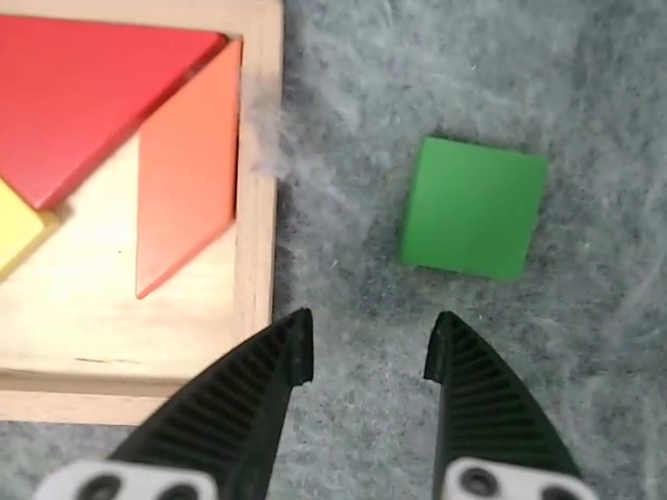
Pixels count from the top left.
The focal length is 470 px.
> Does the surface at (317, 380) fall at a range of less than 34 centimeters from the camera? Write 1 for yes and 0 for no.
1
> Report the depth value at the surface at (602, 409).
From where the picture was taken, the surface at (602, 409) is about 15.9 centimeters away.
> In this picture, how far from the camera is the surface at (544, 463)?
The depth of the surface at (544, 463) is 8.1 centimeters.
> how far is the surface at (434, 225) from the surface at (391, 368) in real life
The real-world distance between the surface at (391, 368) and the surface at (434, 225) is approximately 5.0 centimeters.
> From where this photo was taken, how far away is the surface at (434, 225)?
The range from the camera to the surface at (434, 225) is 13.9 centimeters.
